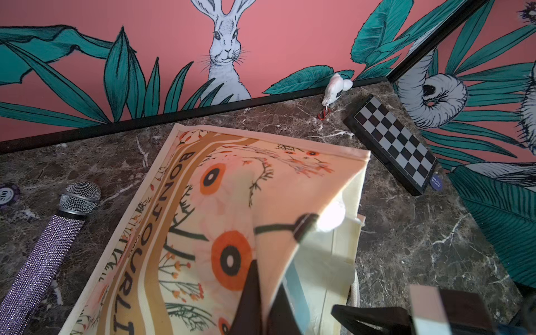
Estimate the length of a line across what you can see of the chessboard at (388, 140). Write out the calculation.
Real size ≈ 27.9 cm
Edges: (358, 108), (428, 181)
Size in the image = √((428 − 358)² + (181 − 108)²) = 101 px
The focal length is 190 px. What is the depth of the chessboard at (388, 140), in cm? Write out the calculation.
Depth = focal length × real size ÷ size in the image = 190 × 27.9 ÷ 101 = 52.5 cm
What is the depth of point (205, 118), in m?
0.461
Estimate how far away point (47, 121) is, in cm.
36.2
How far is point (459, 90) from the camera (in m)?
0.581
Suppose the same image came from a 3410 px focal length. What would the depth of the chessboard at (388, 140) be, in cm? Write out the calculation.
Depth = focal length × real size ÷ size in the image = 3410 × 27.9 ÷ 101 = 942.0 cm
